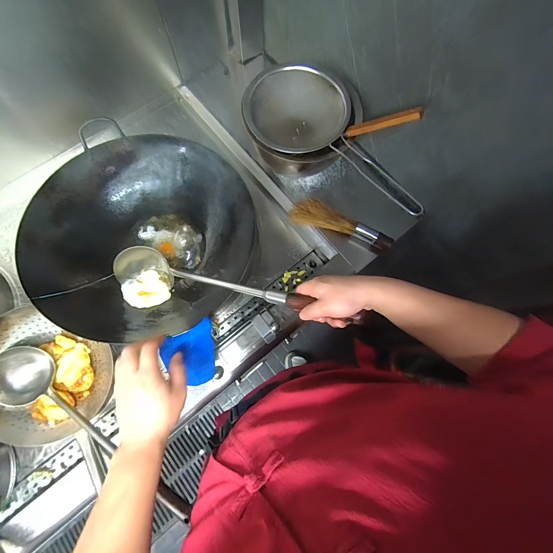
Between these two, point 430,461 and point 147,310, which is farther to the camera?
point 147,310

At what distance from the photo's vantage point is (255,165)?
0.84 metres

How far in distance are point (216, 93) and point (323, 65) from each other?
0.34 metres

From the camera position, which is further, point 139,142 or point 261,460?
point 139,142

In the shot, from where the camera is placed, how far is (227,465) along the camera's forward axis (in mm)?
307

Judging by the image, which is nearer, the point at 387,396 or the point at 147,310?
the point at 387,396

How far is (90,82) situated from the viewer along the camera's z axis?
0.86m

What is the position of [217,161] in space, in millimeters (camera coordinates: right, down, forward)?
(-146, -284, 699)

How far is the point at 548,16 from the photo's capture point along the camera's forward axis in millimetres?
418

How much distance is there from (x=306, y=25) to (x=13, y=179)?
3.087 ft

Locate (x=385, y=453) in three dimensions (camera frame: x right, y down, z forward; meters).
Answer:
(0.086, 0.140, 0.223)

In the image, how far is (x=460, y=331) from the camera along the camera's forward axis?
0.36 m

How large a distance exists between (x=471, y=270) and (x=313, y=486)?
2.618 ft

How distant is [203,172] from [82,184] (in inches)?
11.37

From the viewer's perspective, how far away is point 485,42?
0.49 m

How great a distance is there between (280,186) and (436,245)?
50.1 centimetres

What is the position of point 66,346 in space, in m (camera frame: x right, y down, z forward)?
(-0.512, 0.171, 0.687)

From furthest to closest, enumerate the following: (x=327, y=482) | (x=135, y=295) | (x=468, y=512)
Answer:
(x=135, y=295) > (x=327, y=482) > (x=468, y=512)

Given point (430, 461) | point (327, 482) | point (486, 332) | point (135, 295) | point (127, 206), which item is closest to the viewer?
point (430, 461)

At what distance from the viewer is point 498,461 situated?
196 mm

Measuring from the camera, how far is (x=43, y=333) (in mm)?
692

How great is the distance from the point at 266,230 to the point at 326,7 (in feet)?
1.80

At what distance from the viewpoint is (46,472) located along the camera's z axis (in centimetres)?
66.0
